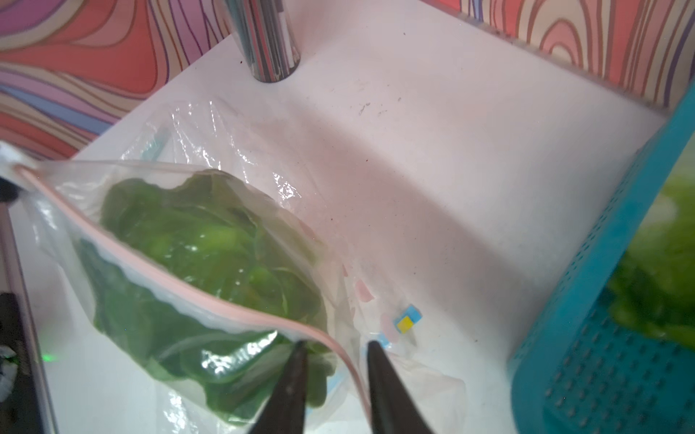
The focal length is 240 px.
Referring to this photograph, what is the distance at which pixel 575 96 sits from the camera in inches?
11.79

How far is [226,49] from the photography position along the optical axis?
1.418ft

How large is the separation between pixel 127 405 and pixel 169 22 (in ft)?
1.738

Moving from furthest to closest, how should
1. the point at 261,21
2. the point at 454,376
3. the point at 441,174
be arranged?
the point at 261,21 > the point at 441,174 > the point at 454,376

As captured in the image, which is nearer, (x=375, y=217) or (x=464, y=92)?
(x=375, y=217)

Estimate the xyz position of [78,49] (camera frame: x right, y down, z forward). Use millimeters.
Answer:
(-391, -238, 368)

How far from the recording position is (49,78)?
1.201 feet

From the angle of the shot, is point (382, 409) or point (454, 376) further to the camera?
point (454, 376)

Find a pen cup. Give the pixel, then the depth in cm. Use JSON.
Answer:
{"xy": [264, 38], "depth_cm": 33.4}

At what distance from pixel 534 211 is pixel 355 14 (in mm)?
393

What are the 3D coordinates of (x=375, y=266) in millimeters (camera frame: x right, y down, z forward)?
(43, 51, 265)

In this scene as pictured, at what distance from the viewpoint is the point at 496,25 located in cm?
37.6

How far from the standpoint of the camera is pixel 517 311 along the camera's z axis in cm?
23.0

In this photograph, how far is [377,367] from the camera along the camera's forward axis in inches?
3.06

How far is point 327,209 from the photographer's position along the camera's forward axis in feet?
0.975

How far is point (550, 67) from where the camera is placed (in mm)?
319

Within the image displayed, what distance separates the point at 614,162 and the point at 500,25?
249mm

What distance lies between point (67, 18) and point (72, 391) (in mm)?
460
